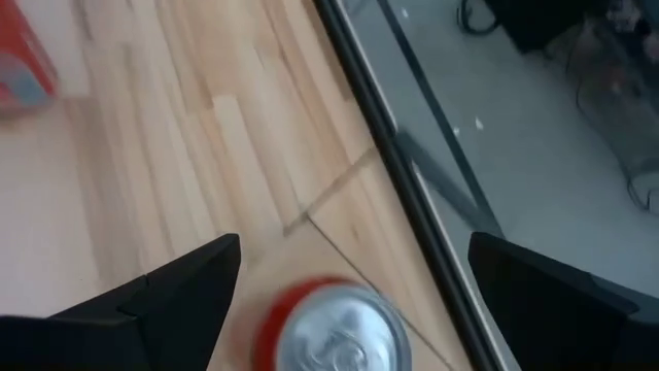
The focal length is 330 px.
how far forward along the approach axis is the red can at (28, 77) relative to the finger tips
15.0 centimeters.
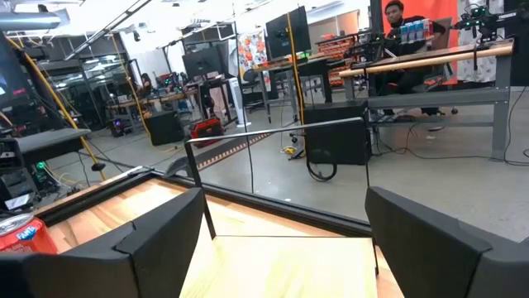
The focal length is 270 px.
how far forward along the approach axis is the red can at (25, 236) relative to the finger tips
17.8 centimeters.
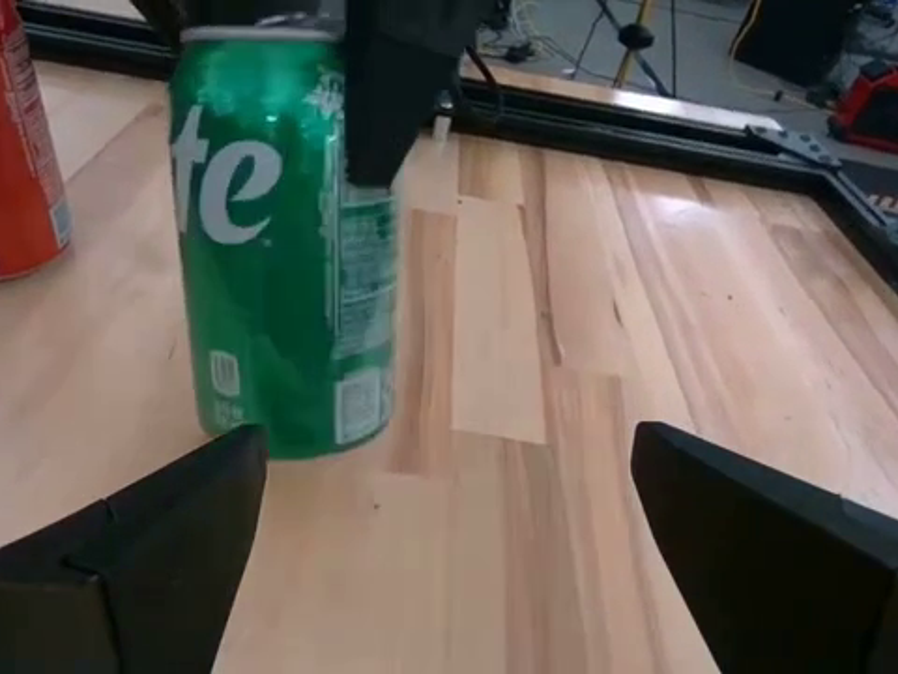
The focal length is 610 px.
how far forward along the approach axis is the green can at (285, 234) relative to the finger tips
5.3 centimeters.
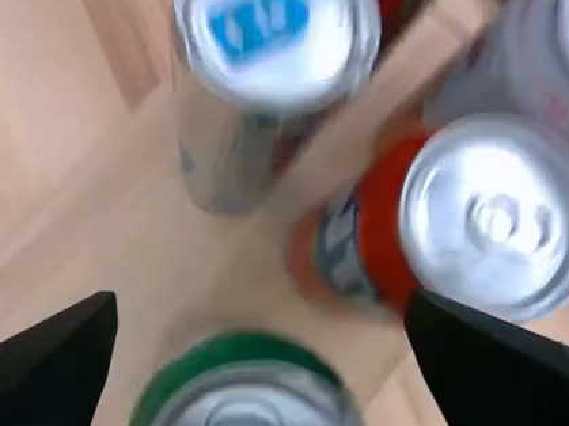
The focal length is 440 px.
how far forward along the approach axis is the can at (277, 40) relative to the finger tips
1.6 centimeters.
